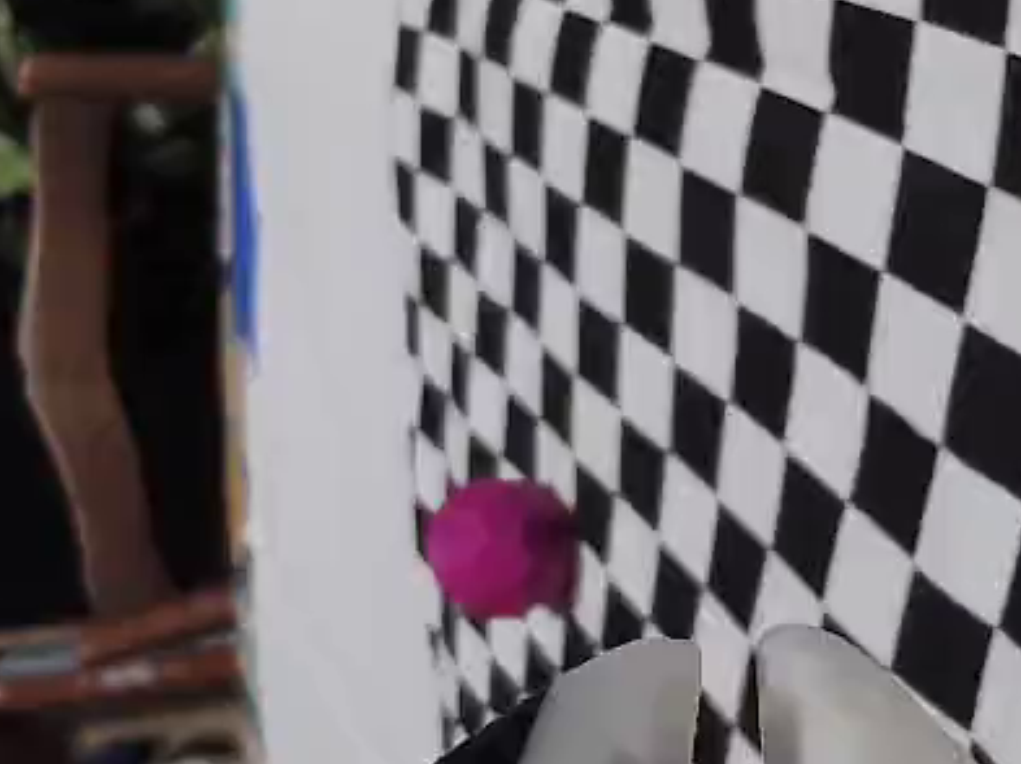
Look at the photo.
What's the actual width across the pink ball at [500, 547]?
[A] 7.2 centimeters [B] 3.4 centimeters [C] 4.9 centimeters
[B] 3.4 centimeters

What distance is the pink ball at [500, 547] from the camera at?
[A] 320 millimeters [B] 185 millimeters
[A] 320 millimeters

